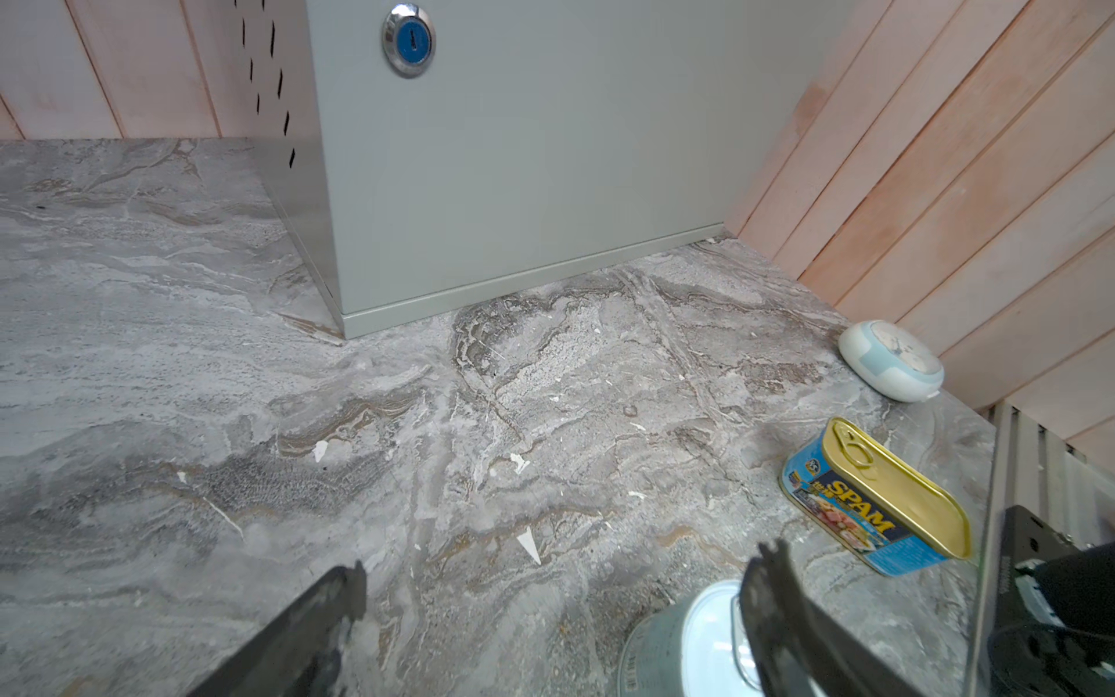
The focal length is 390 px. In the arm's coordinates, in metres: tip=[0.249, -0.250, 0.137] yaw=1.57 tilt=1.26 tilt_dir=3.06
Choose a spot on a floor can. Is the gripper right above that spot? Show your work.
Floor can: pixel (682, 639)
Where the gripper would land: (475, 680)
Gap right in the image ~ 0.074 m
Gap up in the image ~ 0.005 m
Image right, in the arm's axes = (cos(yaw), sin(yaw)) = (cos(1.57), sin(1.57)) = (0.001, 1.000)
Image up, in the arm's axes = (-sin(yaw), cos(yaw)) = (-1.000, 0.001)
Move = gap right * image right + gap up * image up = 0.074 * (0.001, 1.000) + 0.005 * (-1.000, 0.001) = (-0.005, 0.074) m
Target = tip + move = (0.249, -0.250) + (-0.005, 0.074) = (0.244, -0.176) m
Length of the move = sqrt((-0.005)**2 + 0.074**2) = 0.074 m
Lined up (within 0.02 m)? 0.074 >= 0.02, so no
